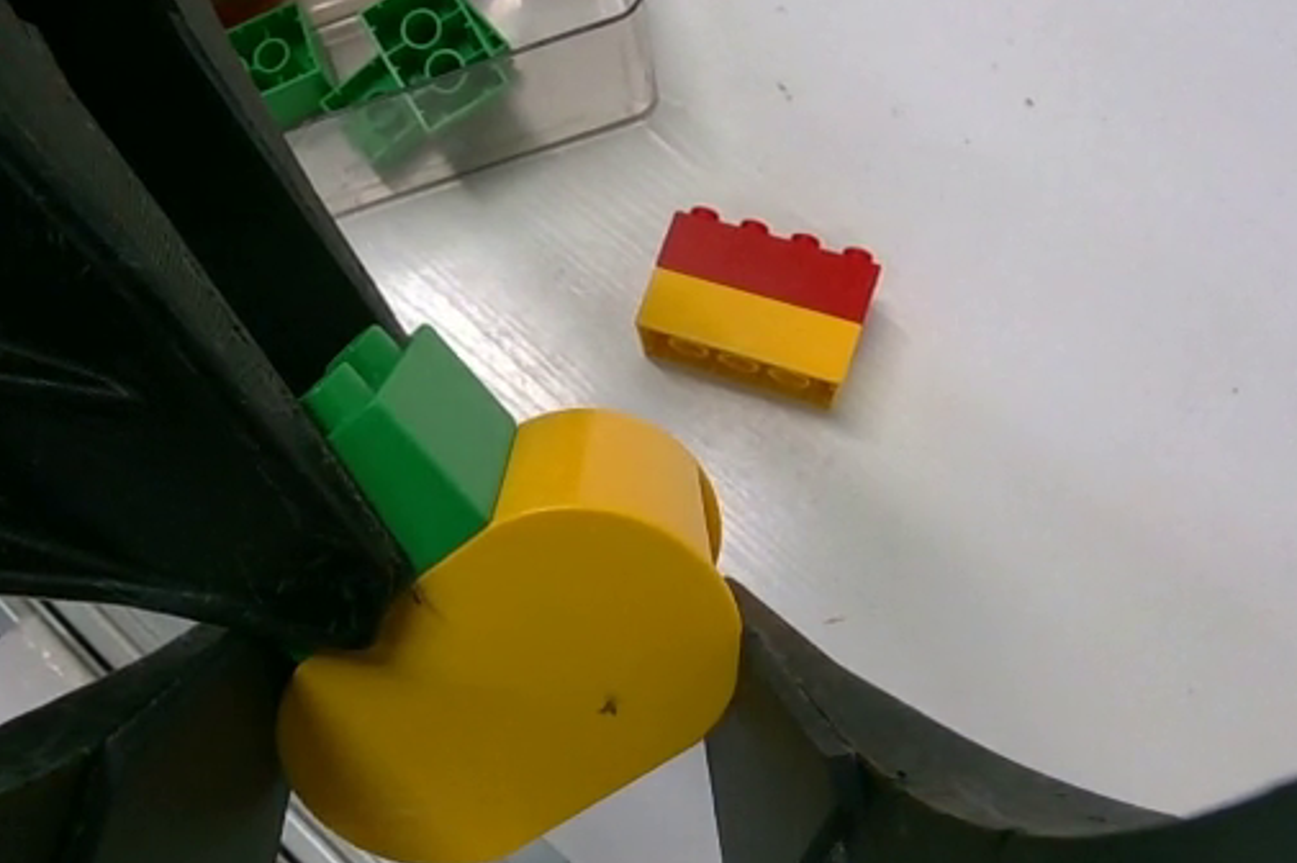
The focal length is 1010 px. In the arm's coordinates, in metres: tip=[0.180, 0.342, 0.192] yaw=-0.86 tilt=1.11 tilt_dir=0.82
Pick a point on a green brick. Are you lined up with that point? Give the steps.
Green brick: pixel (419, 430)
Going straight down, the gripper lands at: (501, 602)
Error right in the picture ≈ 0.002 m
Error up in the picture ≈ 0.016 m
Picture right, in the arm's axes = (cos(yaw), sin(yaw)) = (cos(-0.86), sin(-0.86)) = (0.652, -0.758)
Picture up, in the arm's axes = (-sin(yaw), cos(yaw)) = (0.758, 0.652)
Move = error right * picture right + error up * picture up = 0.002 * (0.652, -0.758) + 0.016 * (0.758, 0.652) = (0.013, 0.009) m
New position = tip + move = (0.180, 0.342) + (0.013, 0.009) = (0.193, 0.351) m
Distance to move = sqrt(0.013^2 + 0.009^2) = 0.016 m
Lined up (within 0.02 m)? 0.016 < 0.02, so yes
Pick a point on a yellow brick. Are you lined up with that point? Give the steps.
Yellow brick: pixel (743, 337)
Going straight down, the gripper lands at: (501, 602)
Error right in the picture ≈ 0.033 m
Error up in the picture ≈ 0.090 m
Picture right, in the arm's axes = (cos(yaw), sin(yaw)) = (cos(-0.86), sin(-0.86)) = (0.652, -0.758)
Picture up, in the arm's axes = (-sin(yaw), cos(yaw)) = (0.758, 0.652)
Move = error right * picture right + error up * picture up = 0.033 * (0.652, -0.758) + 0.090 * (0.758, 0.652) = (0.090, 0.034) m
New position = tip + move = (0.180, 0.342) + (0.090, 0.034) = (0.270, 0.376) m
Distance to move = sqrt(0.090^2 + 0.034^2) = 0.096 m
Lined up (within 0.02 m)? 0.096 >= 0.02, so no
